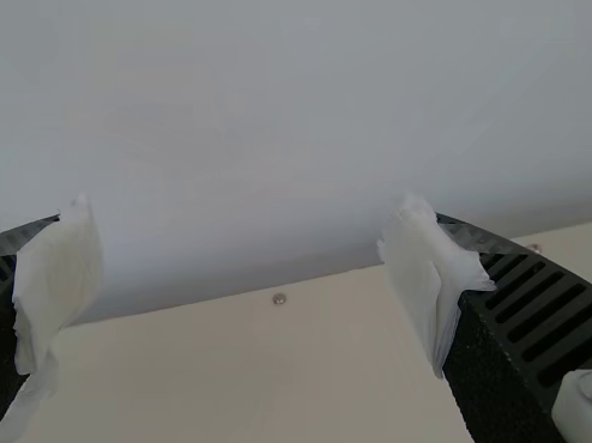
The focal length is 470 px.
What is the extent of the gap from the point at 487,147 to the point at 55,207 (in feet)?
1.439

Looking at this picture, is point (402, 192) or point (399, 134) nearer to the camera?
point (399, 134)

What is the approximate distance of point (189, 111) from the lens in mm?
418

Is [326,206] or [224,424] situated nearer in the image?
[224,424]

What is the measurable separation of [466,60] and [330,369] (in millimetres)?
294

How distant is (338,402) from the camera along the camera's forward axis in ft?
1.304

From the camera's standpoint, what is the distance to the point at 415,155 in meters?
0.464

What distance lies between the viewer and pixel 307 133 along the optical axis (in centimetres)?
44.1

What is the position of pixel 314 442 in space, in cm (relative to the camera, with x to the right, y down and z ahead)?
(1.5, 17.9, 37.8)

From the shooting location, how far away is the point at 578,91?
0.436 m

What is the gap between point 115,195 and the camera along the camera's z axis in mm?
471

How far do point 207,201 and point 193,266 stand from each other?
95 mm

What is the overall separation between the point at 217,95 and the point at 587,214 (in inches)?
16.42

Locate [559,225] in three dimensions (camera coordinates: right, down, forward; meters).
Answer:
(0.291, 0.005, 0.533)

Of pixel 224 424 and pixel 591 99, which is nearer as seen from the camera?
pixel 224 424

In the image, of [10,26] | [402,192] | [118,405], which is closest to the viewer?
[10,26]

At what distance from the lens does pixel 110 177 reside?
45.7 cm

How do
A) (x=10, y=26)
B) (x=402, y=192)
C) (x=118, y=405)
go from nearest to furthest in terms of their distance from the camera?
(x=10, y=26) < (x=118, y=405) < (x=402, y=192)

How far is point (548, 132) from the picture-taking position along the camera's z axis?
46.0 centimetres

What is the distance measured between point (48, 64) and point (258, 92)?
17.7 cm

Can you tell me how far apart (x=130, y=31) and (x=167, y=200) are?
0.170m

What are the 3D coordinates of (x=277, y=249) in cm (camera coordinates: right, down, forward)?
(-2.1, 3.2, 52.9)

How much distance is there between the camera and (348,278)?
19.43 inches
